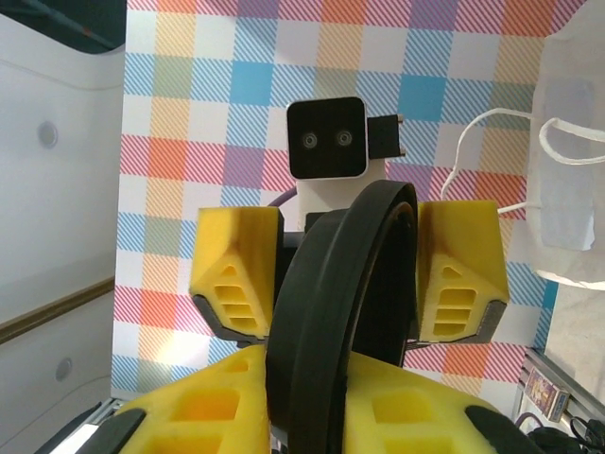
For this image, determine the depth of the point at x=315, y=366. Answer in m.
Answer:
Somewhere near 0.072 metres.
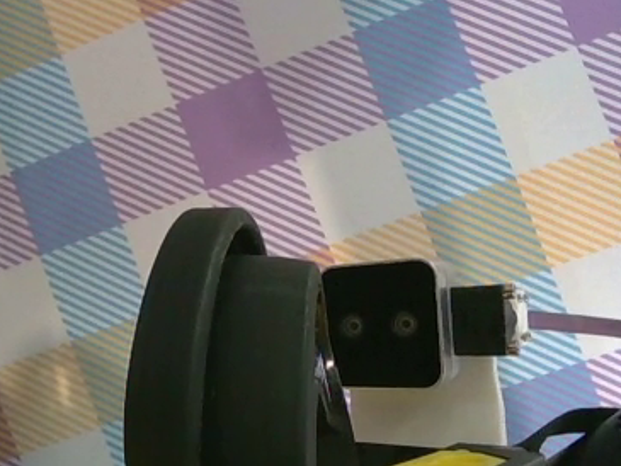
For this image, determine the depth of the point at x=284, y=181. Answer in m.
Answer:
Somewhere near 0.627 metres.
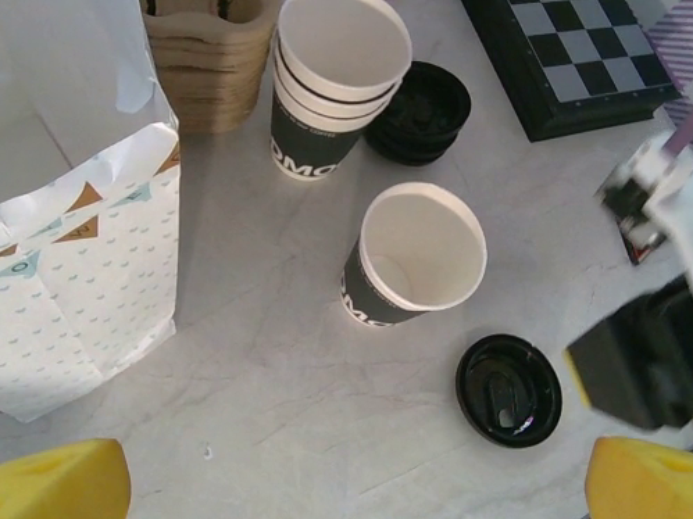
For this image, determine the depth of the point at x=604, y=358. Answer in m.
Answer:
Somewhere near 0.269 metres.
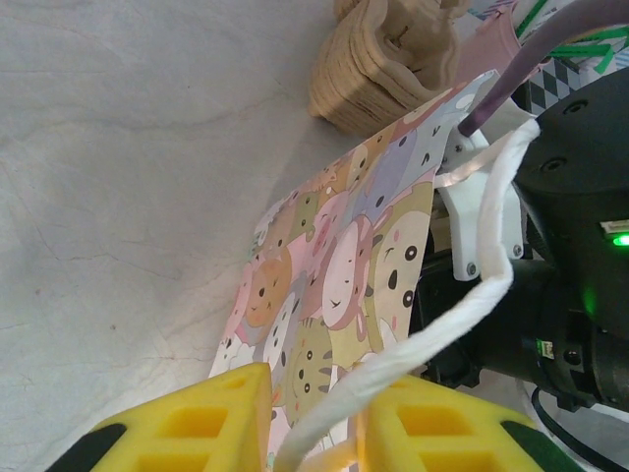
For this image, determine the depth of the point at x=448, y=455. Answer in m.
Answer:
Somewhere near 0.057 metres.
